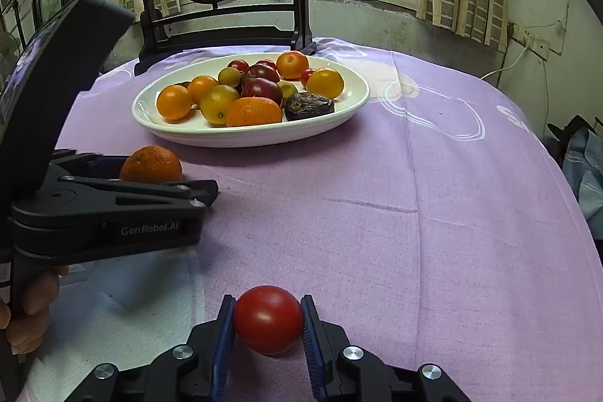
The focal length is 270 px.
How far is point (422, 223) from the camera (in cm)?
15.8
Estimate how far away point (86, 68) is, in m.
0.064
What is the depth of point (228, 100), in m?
0.209
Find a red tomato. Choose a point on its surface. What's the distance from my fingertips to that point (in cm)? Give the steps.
Where the fingertips would meet: at (270, 309), depth ≈ 12.9 cm
Red tomato: at (268, 320), depth ≈ 10.0 cm
Forward = object depth − fingertip depth = 10.0 − 12.9 = -2.9 cm
Right of the fingertips ≈ -0.1 cm
Down from the fingertips ≈ -0.4 cm
Total distance = √(forward² + right² + down²) = √((-2.9)² + (-0.1)² + (-0.4)²) = 2.9 cm
